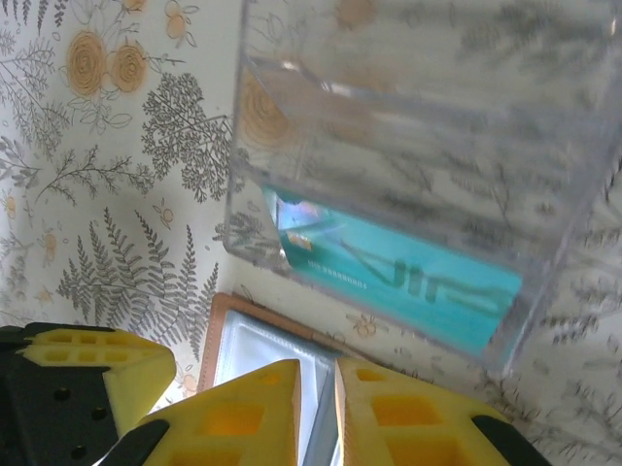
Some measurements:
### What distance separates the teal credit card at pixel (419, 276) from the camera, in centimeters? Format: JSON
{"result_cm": 12.2}

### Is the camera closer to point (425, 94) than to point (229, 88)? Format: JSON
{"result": true}

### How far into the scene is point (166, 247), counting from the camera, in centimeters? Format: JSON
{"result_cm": 22.2}

